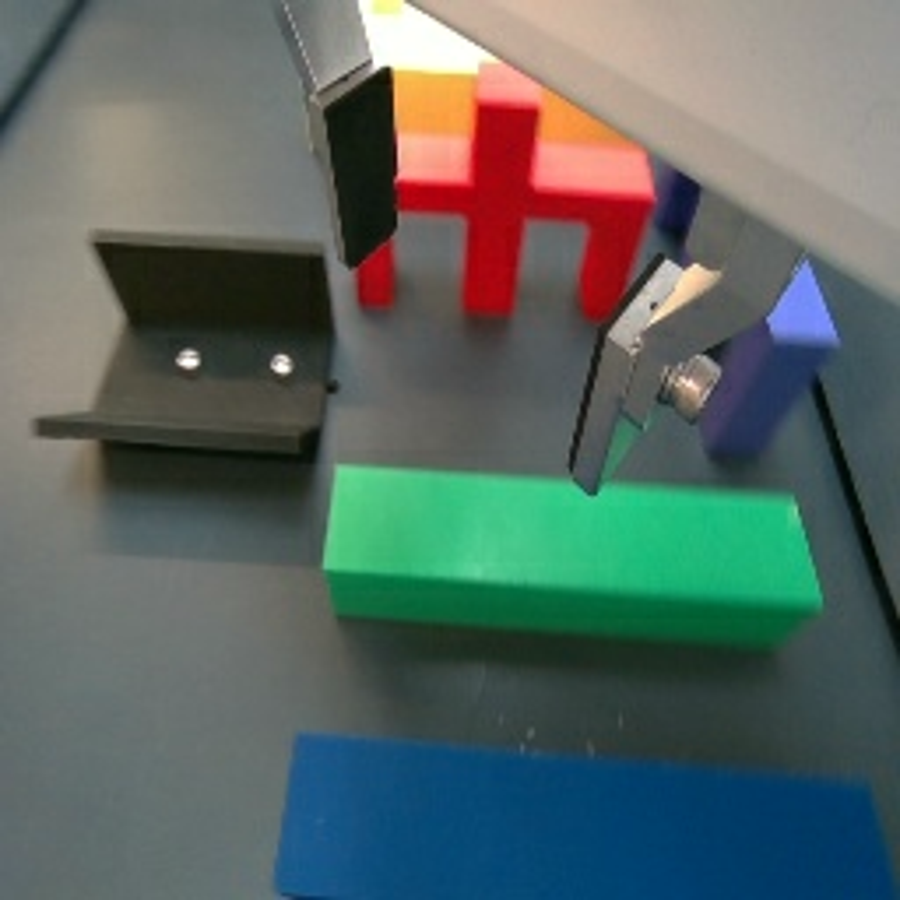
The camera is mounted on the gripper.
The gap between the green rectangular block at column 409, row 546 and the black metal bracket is 2.1 centimetres.
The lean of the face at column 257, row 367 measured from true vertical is 90°.
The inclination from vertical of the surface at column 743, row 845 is 90°.
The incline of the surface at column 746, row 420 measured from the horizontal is 89°.
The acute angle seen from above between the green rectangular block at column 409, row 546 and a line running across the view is 2°.
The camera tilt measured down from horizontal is 56°.
